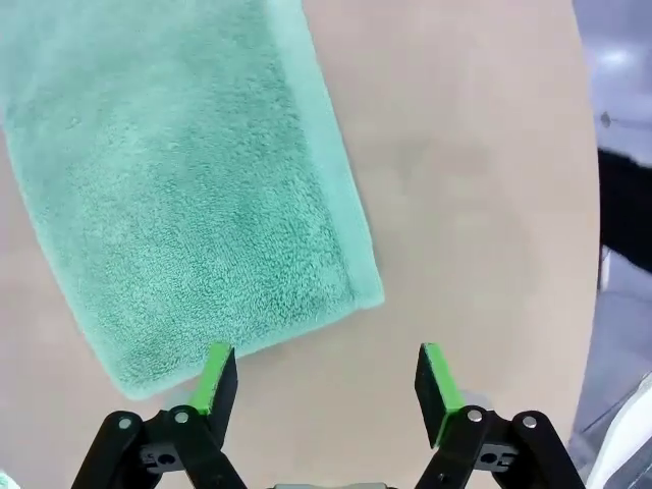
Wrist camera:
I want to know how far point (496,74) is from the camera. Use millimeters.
Its depth is about 202 millimeters.
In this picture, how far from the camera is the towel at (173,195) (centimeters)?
It's roughly 18.1 centimeters from the lens.
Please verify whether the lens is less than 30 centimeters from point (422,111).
yes
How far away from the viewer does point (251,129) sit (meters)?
Maybe 0.180 meters.
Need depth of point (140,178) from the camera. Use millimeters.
Depth: 174 millimeters.
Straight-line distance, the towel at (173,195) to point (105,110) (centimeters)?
Just about 6.1 centimeters.
